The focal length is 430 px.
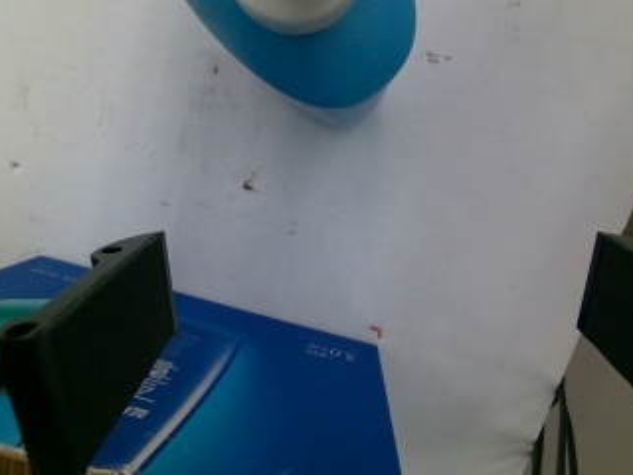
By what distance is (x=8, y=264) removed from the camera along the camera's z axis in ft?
1.004

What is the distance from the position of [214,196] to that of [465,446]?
265 millimetres

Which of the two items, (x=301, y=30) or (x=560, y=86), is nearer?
(x=301, y=30)

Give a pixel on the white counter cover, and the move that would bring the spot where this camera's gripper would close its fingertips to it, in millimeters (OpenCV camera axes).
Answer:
[513, 198], offset (117, -33, 171)

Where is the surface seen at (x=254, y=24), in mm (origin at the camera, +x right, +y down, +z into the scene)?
(-15, -52, 104)

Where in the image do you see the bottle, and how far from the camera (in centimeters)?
(325,50), 10.7 centimeters

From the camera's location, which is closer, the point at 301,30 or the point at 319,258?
the point at 301,30

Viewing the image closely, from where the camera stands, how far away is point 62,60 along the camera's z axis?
277mm

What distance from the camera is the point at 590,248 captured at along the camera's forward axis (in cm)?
28.8

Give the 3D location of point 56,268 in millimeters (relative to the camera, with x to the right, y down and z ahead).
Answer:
(-171, 20, 289)

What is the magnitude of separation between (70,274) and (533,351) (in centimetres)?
32.5

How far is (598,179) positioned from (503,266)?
85 millimetres

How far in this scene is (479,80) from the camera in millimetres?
268

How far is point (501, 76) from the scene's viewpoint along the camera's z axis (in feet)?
0.876

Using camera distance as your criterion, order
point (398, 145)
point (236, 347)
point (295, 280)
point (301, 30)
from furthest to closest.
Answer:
point (295, 280) → point (398, 145) → point (236, 347) → point (301, 30)

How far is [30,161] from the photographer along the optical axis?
0.291 metres

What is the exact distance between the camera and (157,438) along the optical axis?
178mm

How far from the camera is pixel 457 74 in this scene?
0.879ft

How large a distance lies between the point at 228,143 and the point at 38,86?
0.126m
